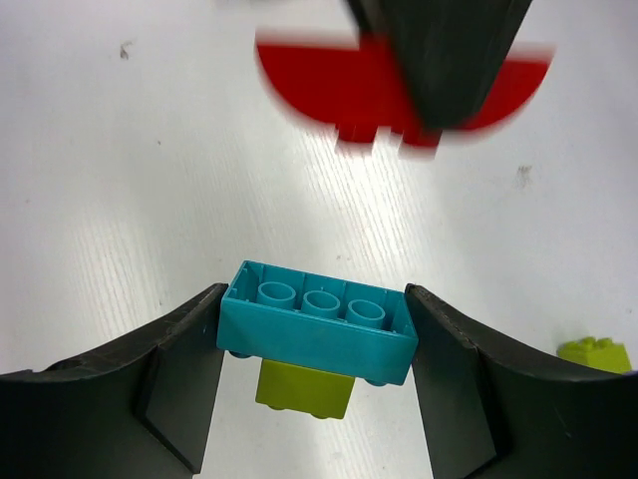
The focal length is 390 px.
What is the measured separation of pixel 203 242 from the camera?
0.303 m

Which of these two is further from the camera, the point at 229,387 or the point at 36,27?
the point at 36,27

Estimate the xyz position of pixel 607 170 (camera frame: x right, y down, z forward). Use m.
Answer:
(0.257, -0.060, 0.342)

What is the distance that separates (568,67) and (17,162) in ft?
1.582

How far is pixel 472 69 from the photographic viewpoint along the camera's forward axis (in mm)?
79

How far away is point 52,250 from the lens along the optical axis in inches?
11.55

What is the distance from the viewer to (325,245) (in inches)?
12.19

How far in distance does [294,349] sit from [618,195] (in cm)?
35.1

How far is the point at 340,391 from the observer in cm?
13.2

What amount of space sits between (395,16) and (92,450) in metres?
0.093

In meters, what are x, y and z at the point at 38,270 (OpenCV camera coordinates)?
(-0.207, 0.025, 0.290)

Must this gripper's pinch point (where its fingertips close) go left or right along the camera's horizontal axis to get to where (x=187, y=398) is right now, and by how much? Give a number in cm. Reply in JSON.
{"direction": "left", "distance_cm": 3.4}

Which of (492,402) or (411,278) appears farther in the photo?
(411,278)

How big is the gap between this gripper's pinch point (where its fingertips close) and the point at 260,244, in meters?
0.163

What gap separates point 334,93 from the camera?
89 millimetres

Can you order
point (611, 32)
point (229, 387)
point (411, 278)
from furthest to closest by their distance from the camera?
1. point (611, 32)
2. point (411, 278)
3. point (229, 387)

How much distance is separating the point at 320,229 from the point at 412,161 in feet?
0.320

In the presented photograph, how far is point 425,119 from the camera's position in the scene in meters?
0.086

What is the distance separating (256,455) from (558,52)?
432 mm

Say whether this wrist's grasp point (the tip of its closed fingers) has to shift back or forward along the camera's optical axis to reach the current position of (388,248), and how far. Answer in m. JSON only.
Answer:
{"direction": "forward", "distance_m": 0.164}

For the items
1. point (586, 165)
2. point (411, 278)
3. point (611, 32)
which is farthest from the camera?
point (611, 32)

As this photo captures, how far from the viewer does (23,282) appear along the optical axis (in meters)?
0.287

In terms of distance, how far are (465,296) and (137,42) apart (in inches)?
13.62

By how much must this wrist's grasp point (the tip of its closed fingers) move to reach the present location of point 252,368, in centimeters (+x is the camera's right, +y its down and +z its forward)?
(-4.6, 7.5, 13.9)

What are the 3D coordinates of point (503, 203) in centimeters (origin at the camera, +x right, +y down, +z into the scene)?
(15.8, -2.9, 32.8)

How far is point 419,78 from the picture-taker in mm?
80

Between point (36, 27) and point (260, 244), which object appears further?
point (36, 27)
